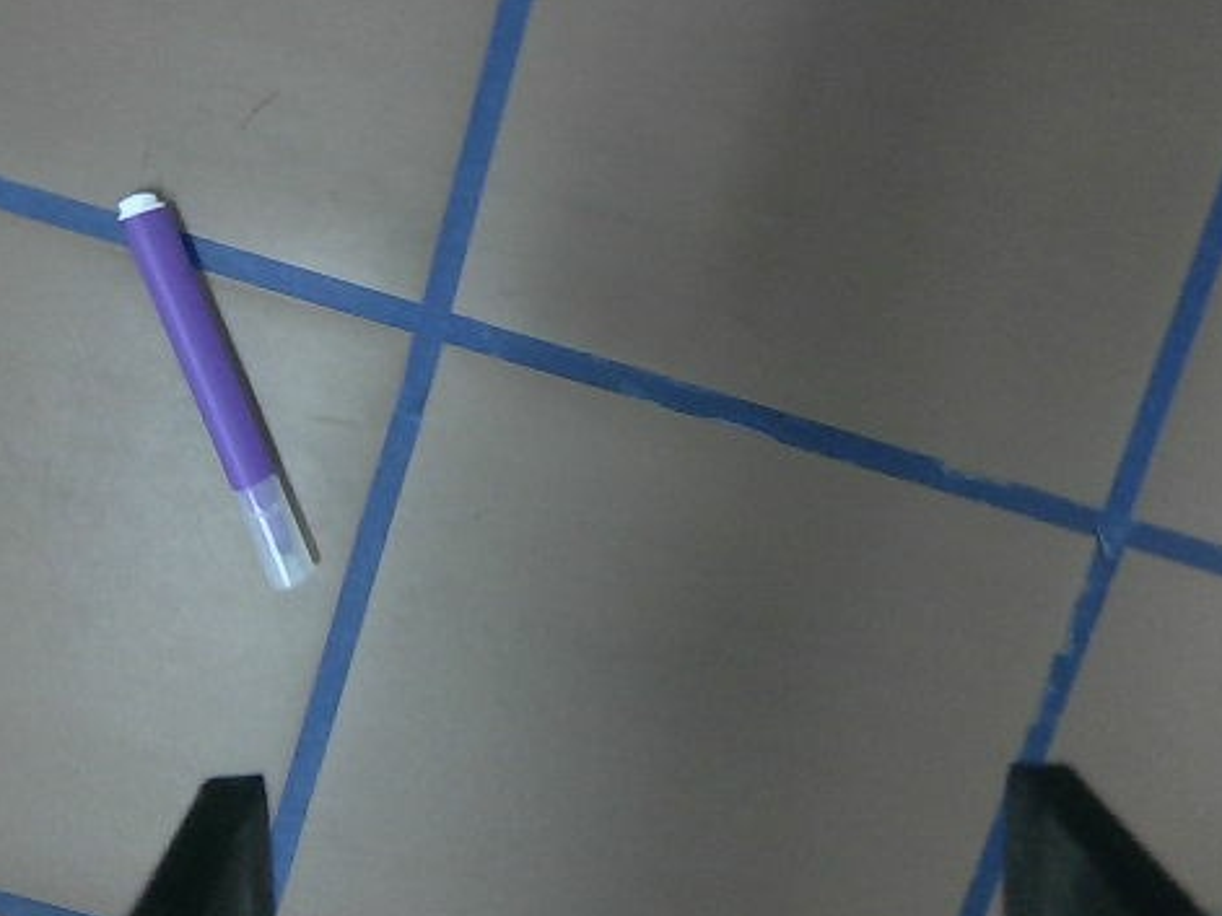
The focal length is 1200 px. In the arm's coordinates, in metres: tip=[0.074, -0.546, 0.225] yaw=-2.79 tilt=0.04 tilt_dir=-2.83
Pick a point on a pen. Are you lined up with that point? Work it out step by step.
Pen: at (151, 229)
Going straight down, the gripper lands at: (552, 451)
Error right in the image ≈ -0.125 m
Error up in the image ≈ 0.077 m
Image right, in the arm's axes = (cos(yaw), sin(yaw)) = (cos(-2.79), sin(-2.79)) = (-0.939, -0.344)
Image up, in the arm's axes = (-sin(yaw), cos(yaw)) = (0.344, -0.939)
Move = error right × image right + error up × image up = -0.125 × (-0.939, -0.344) + 0.077 × (0.344, -0.939) = (0.144, -0.029) m
New position = tip + move = (0.074, -0.546) + (0.144, -0.029) = (0.218, -0.575) m
Length of the move = √(0.144² + (-0.029)²) = 0.147 m
Lined up (within 0.02 m)? 0.147 ≥ 0.02, so no
